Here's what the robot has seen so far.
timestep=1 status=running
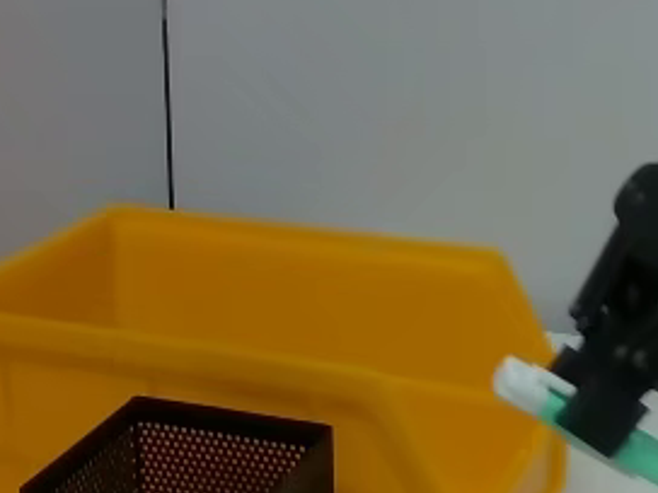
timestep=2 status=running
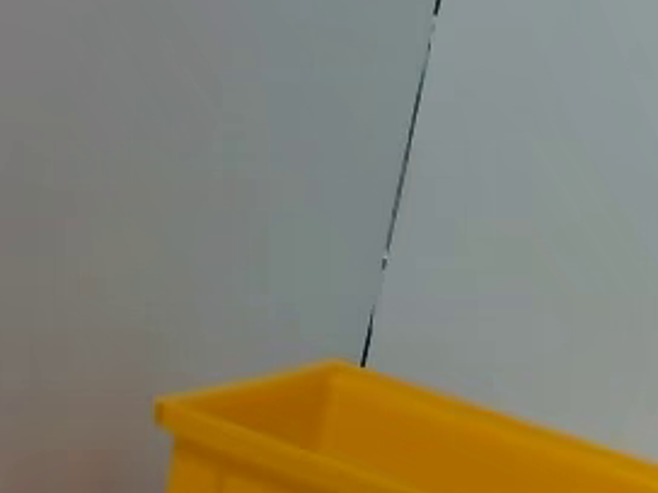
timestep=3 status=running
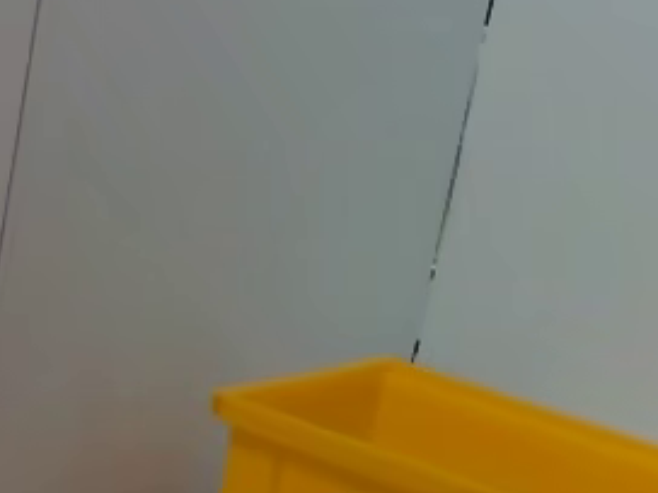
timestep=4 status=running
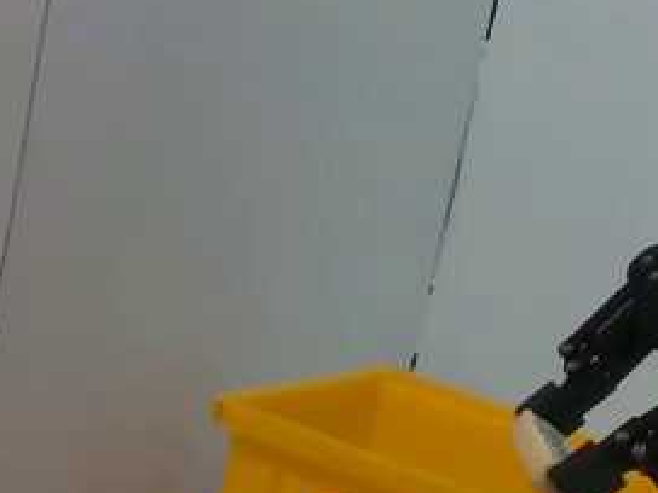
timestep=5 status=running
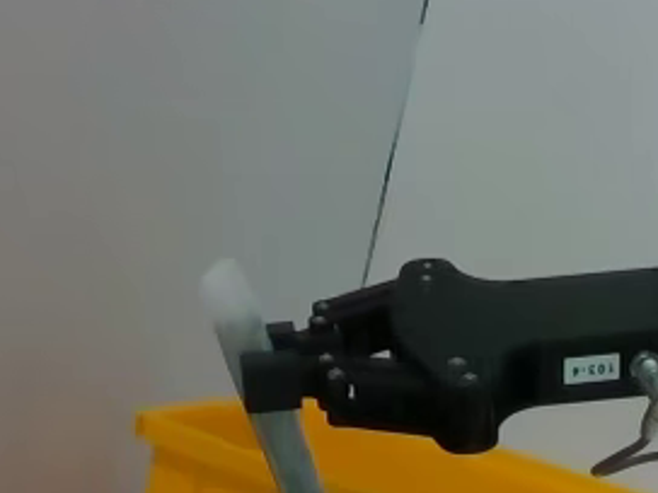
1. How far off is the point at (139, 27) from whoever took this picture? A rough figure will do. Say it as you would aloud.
sixty-six centimetres
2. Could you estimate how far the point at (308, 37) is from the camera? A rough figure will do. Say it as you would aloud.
eighty centimetres
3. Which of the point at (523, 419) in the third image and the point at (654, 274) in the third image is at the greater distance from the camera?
the point at (654, 274) in the third image
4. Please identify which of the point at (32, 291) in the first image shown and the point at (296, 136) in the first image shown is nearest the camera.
the point at (32, 291) in the first image shown
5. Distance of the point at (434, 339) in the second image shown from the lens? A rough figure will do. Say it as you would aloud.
ninety centimetres
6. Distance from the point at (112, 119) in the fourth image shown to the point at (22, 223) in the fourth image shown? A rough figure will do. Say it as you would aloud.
six centimetres
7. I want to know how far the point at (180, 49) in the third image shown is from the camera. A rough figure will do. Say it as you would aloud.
sixty-two centimetres
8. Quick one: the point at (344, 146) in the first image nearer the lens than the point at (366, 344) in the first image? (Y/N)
N
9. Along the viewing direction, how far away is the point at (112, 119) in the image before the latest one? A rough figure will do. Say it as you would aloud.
sixty centimetres
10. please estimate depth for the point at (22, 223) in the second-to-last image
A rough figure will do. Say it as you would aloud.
fifty-seven centimetres
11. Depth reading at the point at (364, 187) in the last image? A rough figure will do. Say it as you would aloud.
ninety centimetres
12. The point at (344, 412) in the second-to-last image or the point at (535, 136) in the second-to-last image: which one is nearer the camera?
the point at (344, 412) in the second-to-last image
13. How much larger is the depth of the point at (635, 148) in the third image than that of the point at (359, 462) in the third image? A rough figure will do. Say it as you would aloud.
thirty-two centimetres
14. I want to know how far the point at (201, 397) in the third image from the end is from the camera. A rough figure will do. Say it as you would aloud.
seventy-one centimetres
